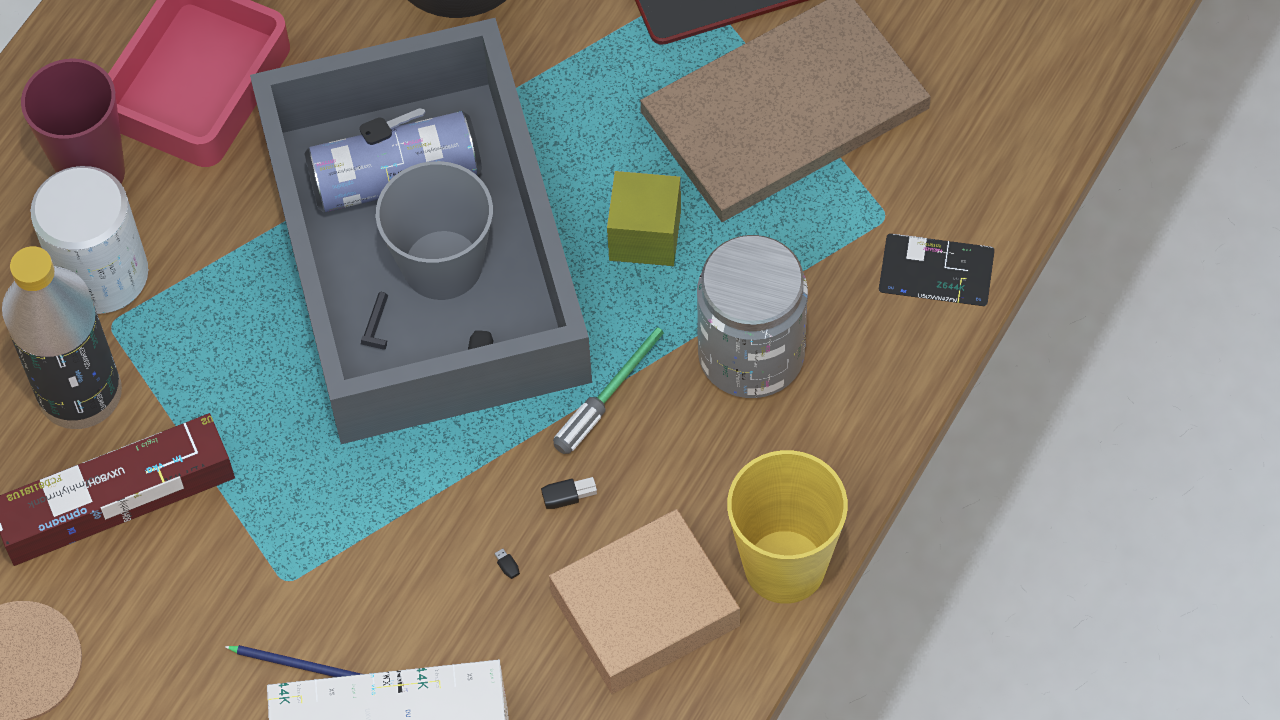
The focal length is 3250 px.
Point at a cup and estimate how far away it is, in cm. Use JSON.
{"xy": [75, 116], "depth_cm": 259.5}
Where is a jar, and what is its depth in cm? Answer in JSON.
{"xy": [751, 316], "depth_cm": 240.9}
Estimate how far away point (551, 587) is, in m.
2.425
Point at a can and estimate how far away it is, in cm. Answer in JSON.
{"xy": [92, 234], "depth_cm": 246.9}
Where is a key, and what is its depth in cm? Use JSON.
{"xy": [384, 128], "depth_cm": 256.9}
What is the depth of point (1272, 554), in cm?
320.3
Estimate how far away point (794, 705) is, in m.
3.141
